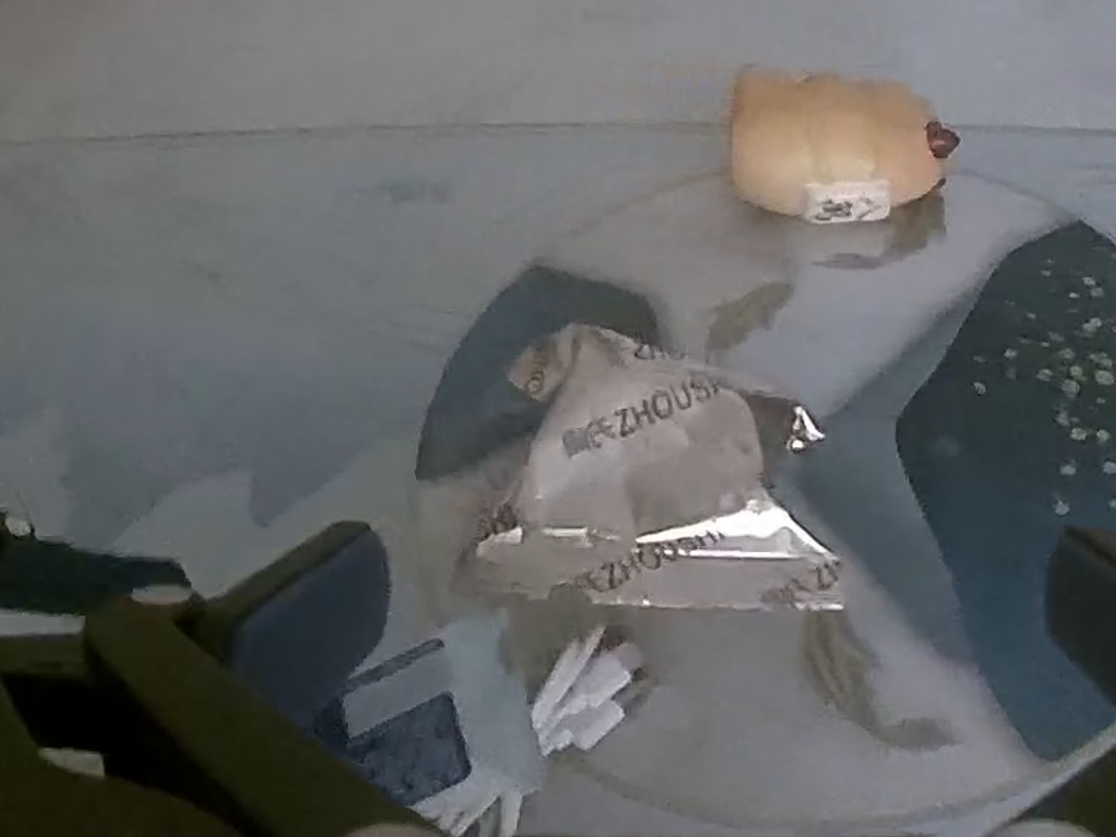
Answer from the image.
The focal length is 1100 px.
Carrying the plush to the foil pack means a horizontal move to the left in the frame.
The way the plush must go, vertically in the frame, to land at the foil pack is down.
